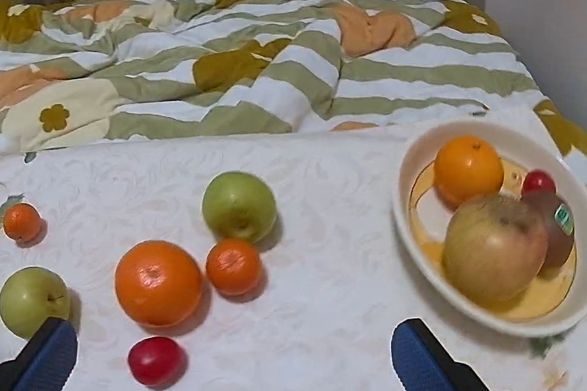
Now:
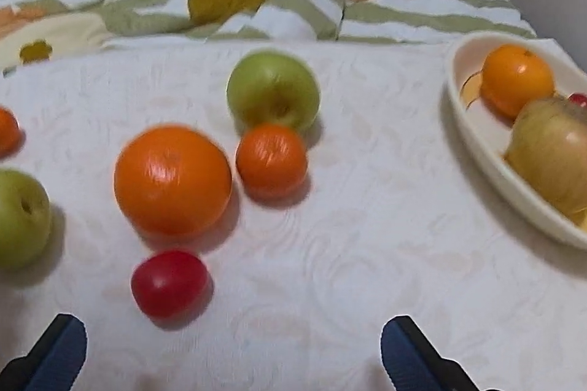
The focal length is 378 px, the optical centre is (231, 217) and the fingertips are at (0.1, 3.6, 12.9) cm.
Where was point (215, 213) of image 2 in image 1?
[190, 308]
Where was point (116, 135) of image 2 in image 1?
[119, 232]
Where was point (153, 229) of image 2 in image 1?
[143, 321]
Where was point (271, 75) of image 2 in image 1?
[233, 198]
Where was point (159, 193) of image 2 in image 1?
[146, 298]
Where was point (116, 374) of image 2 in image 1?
out of view
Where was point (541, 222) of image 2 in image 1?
[465, 312]
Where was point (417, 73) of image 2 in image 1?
[376, 166]
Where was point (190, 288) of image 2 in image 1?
[170, 362]
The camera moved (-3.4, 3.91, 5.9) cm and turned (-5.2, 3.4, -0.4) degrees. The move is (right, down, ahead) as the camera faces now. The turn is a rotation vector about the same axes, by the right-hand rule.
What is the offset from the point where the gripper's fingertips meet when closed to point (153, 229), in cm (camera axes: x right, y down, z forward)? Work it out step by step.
In image 1: (143, 321)
Lens distortion: too large to triangulate
Depth ~ 16.9 cm
Right of the camera = (x - centre x) * depth / focal length = (153 - 231) * 16.9 / 378 = -3.5 cm
Down from the camera = (y - centre y) * depth / focal length = (229 - 217) * 16.9 / 378 = 0.5 cm
Offset = (right, down, depth) - fingertips = (-3.5, 0.5, 16.9) - (0.1, 3.6, 12.9) = (-3.6, -3.1, 4.0) cm
Between the fingers? no
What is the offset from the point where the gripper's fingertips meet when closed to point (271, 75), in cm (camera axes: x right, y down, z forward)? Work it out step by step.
In image 1: (233, 198)
Lens distortion: too large to triangulate
Depth ~ 18.5 cm
Right of the camera ~ 2.1 cm
Down from the camera ~ -7.3 cm
Offset = (right, down, depth) - fingertips = (2.1, -7.3, 18.5) - (0.1, 3.6, 12.9) = (2.0, -10.9, 5.6) cm
Between the fingers? no
